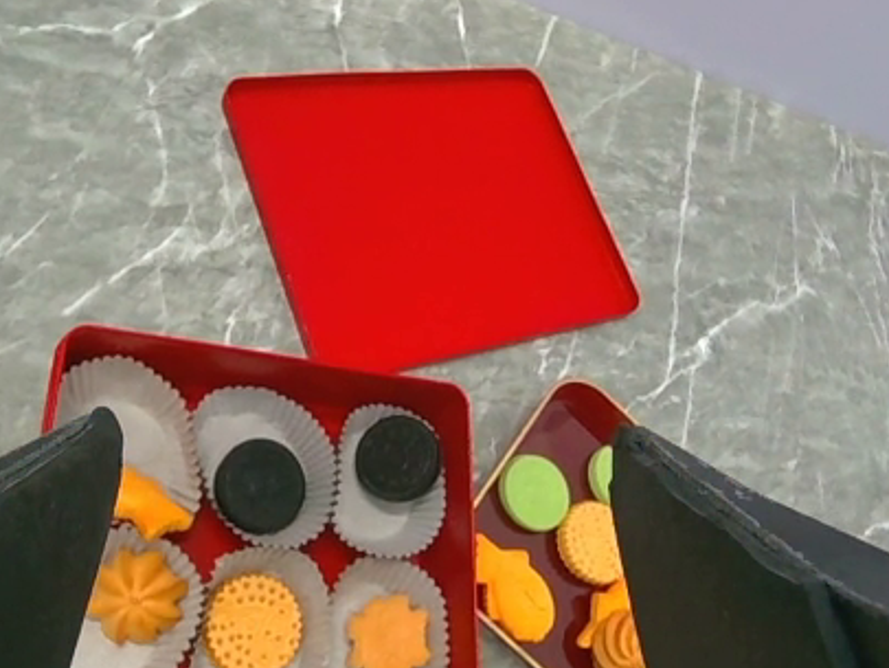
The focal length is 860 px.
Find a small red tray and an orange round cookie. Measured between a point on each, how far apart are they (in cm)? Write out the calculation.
Small red tray: at (431, 216), depth: about 55.4 cm
Orange round cookie: at (255, 611), depth: about 40.2 cm
Gap in the image plane: about 22.4 cm
Depth gap = 55.4 - 40.2 = 15.2 cm
Straight-line distance = sqrt(gap in the image plane^2 + depth gap^2) = sqrt(22.4^2 + 15.2^2) = 27.1 cm
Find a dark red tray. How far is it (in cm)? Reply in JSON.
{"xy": [578, 418], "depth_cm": 53.6}
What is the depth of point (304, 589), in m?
0.412
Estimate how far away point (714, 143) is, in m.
0.712
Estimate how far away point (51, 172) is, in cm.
45.7
